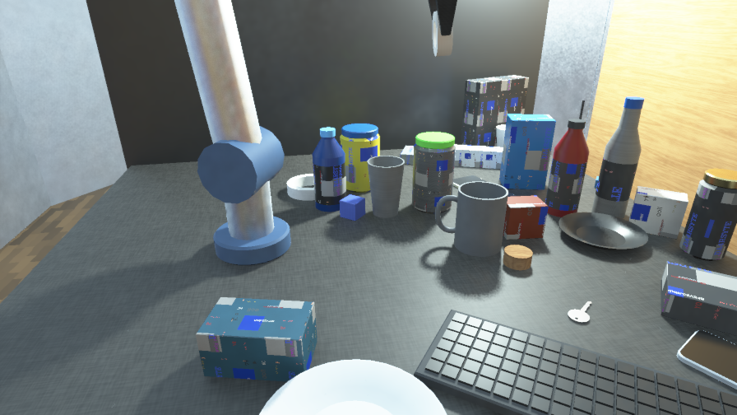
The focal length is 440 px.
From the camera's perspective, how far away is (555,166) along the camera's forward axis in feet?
2.83

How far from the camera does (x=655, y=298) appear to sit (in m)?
0.64

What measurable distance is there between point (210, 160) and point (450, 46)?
38.2 centimetres

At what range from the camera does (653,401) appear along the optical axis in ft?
1.48

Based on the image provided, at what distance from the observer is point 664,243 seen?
78.5cm

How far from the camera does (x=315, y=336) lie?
1.799ft

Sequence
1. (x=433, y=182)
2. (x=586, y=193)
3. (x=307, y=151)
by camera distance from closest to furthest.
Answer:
(x=433, y=182), (x=586, y=193), (x=307, y=151)

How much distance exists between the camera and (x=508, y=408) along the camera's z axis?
17.73 inches

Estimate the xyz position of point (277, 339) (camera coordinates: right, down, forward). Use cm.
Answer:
(-9.8, 14.2, 47.6)

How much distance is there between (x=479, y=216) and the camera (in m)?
0.72

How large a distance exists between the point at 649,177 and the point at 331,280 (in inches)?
38.94

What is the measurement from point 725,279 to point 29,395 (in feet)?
2.90

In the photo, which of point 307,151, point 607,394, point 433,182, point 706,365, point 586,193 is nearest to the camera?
point 607,394

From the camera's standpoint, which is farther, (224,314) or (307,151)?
(307,151)

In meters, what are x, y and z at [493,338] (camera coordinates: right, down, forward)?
(0.154, 0.160, 0.544)

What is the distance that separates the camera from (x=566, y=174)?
850 mm

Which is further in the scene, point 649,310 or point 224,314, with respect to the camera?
point 649,310

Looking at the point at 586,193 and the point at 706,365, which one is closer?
the point at 706,365

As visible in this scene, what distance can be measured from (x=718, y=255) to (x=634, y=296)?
0.666 feet

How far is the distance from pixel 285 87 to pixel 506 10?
2.093ft

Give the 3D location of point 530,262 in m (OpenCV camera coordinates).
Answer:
(0.261, 0.088, 0.712)

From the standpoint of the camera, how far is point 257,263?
72.5 centimetres

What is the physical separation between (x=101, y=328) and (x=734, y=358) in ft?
2.57
